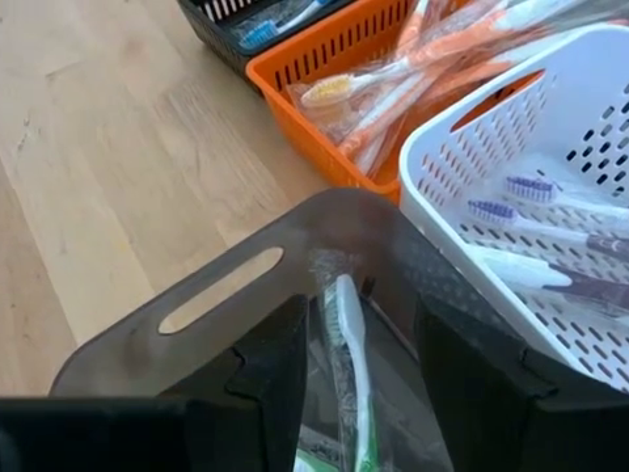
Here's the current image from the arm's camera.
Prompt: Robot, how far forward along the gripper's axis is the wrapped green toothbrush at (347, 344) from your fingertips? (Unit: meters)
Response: Approx. 0.066 meters.

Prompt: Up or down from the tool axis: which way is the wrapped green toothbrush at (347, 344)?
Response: It's down.

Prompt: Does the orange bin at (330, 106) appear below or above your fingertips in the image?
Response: In the image, the orange bin at (330, 106) is above the fingertips.

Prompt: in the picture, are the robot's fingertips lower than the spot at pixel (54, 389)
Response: No.

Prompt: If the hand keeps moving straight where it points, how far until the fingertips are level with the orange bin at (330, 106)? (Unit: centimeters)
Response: Roughly 14.9 centimeters ahead of the tips.

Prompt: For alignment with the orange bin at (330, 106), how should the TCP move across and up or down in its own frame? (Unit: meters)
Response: Go 0.004 meters to the left and 0.041 meters up.

